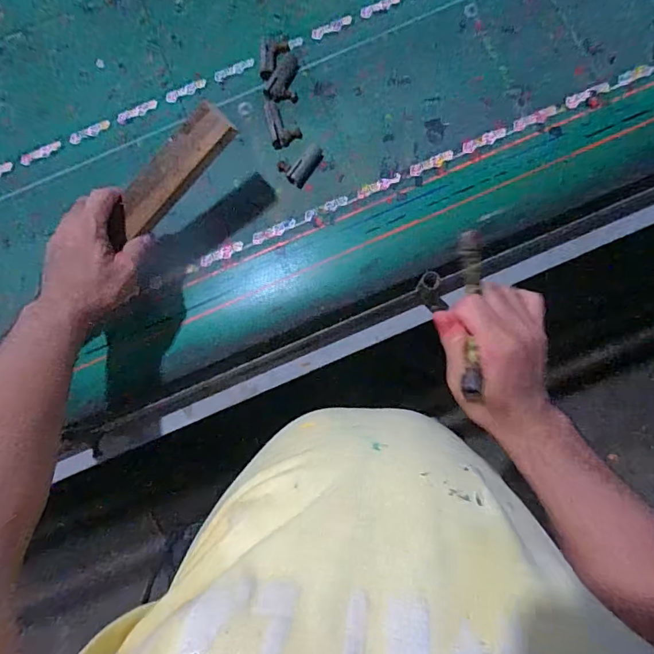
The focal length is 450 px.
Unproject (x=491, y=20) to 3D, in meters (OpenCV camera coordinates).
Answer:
(0.233, -0.433, 0.643)

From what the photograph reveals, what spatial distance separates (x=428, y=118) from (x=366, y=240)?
7.62 inches

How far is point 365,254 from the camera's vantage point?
603 millimetres

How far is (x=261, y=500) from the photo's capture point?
0.317m

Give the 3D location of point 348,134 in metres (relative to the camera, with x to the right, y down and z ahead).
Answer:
(0.030, -0.266, 0.630)

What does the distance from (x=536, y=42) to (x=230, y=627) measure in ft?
2.506

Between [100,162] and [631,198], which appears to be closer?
[631,198]

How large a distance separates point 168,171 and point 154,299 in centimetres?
17.7

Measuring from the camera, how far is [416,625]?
228mm

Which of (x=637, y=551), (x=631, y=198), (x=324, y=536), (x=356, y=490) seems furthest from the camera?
(x=631, y=198)

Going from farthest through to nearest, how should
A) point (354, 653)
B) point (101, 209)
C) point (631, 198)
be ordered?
point (631, 198) > point (101, 209) > point (354, 653)

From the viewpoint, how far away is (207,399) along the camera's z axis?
2.002ft

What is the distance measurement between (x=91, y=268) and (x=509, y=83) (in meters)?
0.587

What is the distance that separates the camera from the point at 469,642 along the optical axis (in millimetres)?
219

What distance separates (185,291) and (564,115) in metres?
0.560

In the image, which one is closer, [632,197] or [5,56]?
[632,197]

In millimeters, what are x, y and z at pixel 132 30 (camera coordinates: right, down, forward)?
(-288, -440, 675)

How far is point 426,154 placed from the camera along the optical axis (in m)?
0.617

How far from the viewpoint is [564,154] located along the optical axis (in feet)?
1.976

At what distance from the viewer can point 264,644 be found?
0.699 ft

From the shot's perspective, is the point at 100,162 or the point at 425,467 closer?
the point at 425,467

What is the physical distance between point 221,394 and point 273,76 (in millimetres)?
446

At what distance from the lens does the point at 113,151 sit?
657 millimetres
